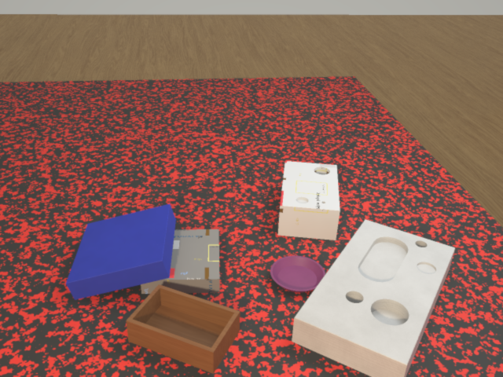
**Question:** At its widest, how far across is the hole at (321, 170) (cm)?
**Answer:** 2.2

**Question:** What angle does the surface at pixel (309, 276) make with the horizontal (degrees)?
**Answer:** 0

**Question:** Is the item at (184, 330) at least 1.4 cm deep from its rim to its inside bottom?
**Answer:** Yep.

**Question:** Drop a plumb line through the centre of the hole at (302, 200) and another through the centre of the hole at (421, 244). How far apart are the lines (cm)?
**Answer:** 14.7

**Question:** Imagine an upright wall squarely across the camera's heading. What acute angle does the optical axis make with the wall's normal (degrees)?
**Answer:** 30

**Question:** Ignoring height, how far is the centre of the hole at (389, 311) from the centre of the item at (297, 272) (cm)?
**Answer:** 11.4

